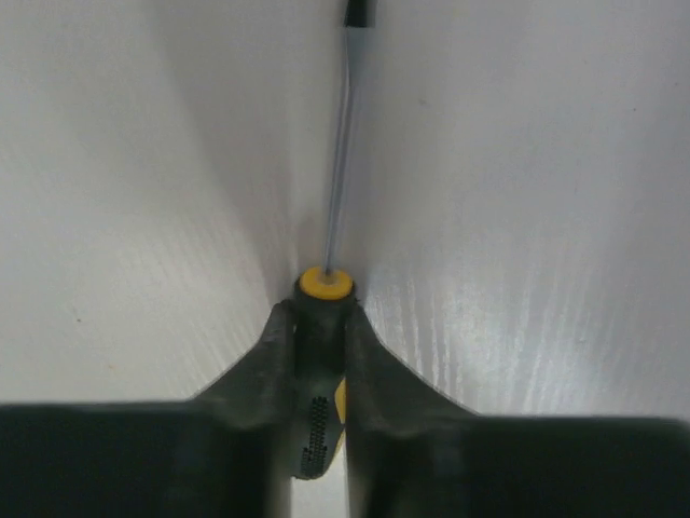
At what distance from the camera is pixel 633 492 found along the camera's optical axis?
3.2cm

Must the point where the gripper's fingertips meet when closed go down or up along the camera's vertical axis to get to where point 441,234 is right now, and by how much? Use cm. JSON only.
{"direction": "up", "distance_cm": 2.4}

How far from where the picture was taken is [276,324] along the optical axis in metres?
0.12

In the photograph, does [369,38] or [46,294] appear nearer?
[369,38]

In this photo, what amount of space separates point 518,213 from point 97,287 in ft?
0.43

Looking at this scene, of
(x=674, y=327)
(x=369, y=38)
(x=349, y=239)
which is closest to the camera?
(x=369, y=38)

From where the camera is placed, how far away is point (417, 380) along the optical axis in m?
0.09

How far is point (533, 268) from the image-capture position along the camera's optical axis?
145mm

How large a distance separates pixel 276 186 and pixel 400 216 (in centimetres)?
3.6

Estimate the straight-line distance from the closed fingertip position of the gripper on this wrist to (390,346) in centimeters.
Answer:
3.1

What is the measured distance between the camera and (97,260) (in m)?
0.14

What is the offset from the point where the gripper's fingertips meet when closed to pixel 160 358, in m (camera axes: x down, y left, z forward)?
(0.020, 0.060, 0.018)

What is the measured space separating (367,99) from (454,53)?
0.073ft

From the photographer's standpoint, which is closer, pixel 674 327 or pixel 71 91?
pixel 71 91

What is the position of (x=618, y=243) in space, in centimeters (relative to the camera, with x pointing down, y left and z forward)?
(-0.5, -8.1, 14.0)

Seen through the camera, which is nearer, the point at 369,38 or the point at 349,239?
the point at 369,38

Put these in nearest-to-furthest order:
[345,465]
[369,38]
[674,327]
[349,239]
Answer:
1. [369,38]
2. [349,239]
3. [674,327]
4. [345,465]

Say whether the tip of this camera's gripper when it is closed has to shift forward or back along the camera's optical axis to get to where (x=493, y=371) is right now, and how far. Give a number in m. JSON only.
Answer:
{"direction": "forward", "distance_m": 0.025}

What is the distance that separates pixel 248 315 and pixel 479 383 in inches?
3.59

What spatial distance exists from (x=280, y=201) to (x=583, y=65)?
8.1 cm

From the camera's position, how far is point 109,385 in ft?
0.58

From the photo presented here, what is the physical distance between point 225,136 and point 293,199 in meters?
0.02

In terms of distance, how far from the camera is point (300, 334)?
0.444 ft

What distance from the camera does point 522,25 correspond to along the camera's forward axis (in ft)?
0.34

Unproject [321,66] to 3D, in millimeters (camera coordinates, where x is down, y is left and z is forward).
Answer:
(-45, 5, 108)

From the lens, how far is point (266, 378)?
87 millimetres

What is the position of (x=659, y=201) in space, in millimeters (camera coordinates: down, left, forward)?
(-16, -87, 132)
